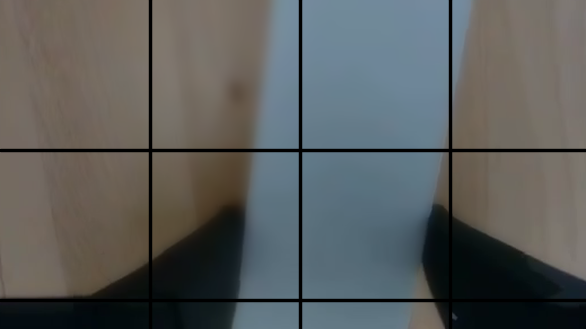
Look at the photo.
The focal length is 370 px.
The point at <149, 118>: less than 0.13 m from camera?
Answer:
Yes.
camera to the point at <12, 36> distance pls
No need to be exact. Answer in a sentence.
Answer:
The point at <12, 36> has a depth from the camera of 0.09 m.
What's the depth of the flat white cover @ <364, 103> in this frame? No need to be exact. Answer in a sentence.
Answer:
In this image, the depth of the flat white cover @ <364, 103> is roughly 0.09 m.
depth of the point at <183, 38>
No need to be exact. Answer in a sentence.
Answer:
From the lens, the point at <183, 38> is about 0.09 m away.
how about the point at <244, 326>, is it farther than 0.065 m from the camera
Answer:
Yes.
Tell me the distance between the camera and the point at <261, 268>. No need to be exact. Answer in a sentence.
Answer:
The distance from the camera to the point at <261, 268> is 0.10 m.
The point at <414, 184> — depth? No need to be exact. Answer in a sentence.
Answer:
From the viewpoint of this photo, the point at <414, 184> is 0.09 m away.
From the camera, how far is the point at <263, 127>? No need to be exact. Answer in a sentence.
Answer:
From the look of it, the point at <263, 127> is 0.09 m from the camera.
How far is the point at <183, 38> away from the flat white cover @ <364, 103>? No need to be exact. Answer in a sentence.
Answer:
distance from the point at <183, 38> to the flat white cover @ <364, 103> is roughly 0.05 m
